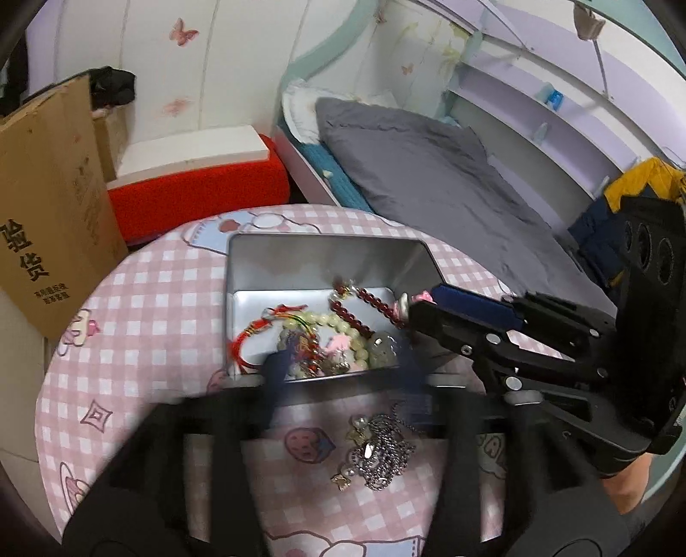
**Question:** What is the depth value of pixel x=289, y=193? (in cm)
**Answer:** 114.3

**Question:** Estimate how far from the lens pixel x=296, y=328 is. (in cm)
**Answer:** 18.6

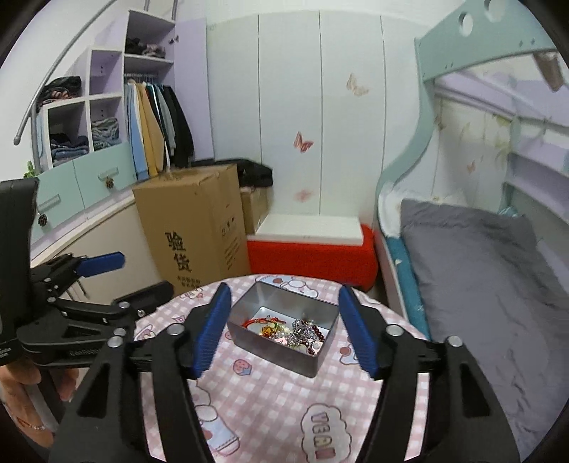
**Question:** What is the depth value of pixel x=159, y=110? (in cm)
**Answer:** 99.2

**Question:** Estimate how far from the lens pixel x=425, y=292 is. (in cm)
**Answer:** 66.4

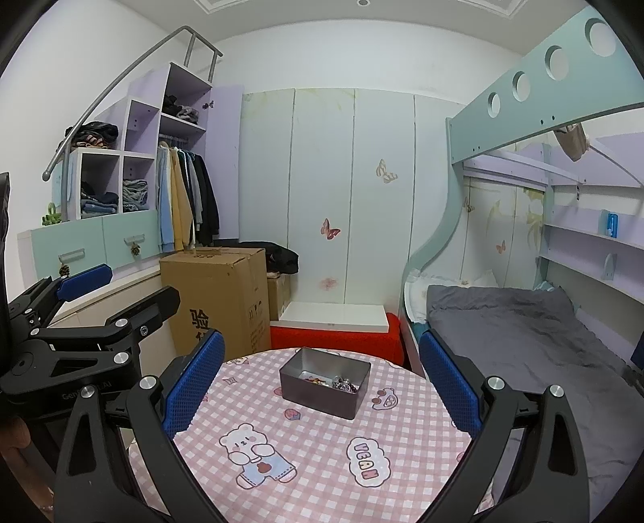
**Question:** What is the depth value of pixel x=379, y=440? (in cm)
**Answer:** 30.8

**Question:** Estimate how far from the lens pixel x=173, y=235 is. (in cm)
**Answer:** 111.9

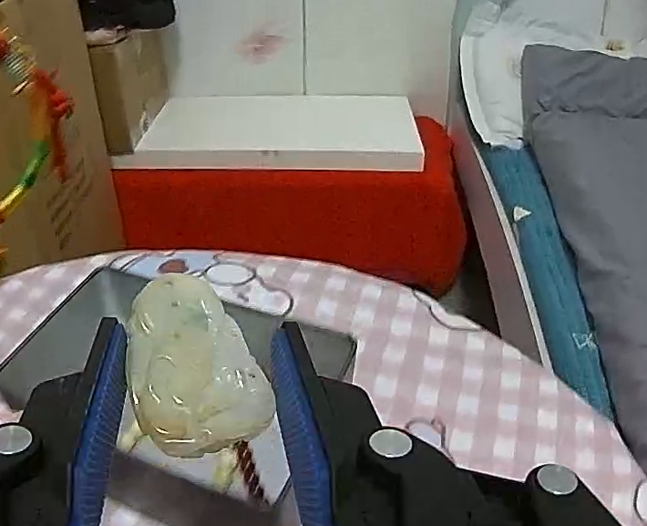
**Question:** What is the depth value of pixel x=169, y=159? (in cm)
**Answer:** 116.5

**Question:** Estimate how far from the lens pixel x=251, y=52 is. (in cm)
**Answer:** 131.9

